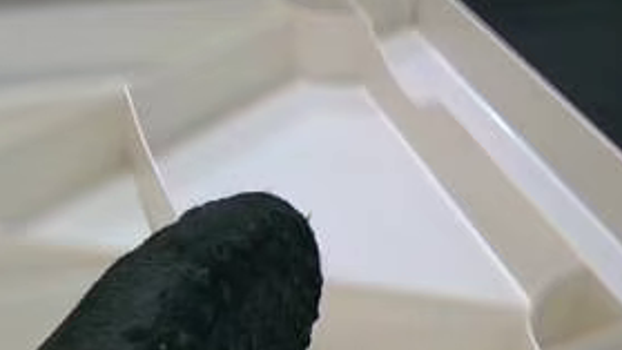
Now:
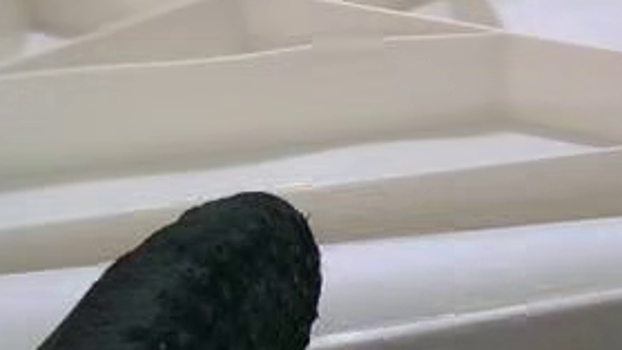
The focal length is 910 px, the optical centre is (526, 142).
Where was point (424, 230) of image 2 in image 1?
out of view
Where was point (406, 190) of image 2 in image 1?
out of view
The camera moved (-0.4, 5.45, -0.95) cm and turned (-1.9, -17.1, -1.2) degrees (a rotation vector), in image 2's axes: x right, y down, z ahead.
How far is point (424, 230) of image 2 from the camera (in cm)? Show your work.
Same point in image 1: out of view, so can't triangulate
Estimated depth ≈ 20.4 cm
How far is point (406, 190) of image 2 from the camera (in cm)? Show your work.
Same point in image 1: out of view, so can't triangulate
Estimated depth ≈ 19.9 cm
